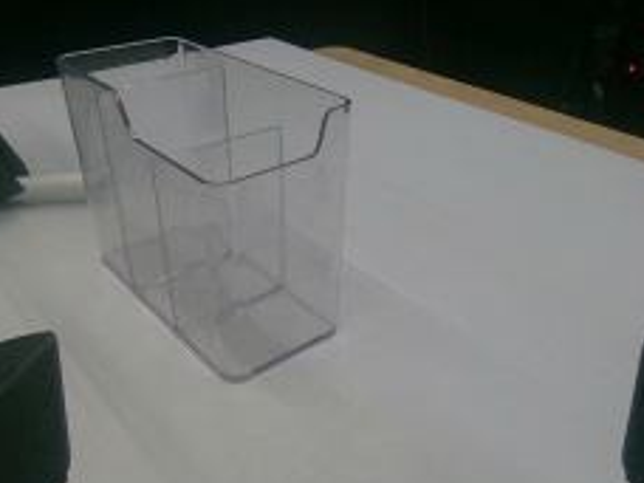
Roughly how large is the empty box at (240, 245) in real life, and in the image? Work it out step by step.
Actual span ≈ 15.1 cm
Endpoints: (194, 43), (268, 368)
Span in pixels = √((268 - 194)² + (368 - 43)²) = 333 px
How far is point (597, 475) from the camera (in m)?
0.21
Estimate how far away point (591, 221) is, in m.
0.36
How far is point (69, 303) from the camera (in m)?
0.29
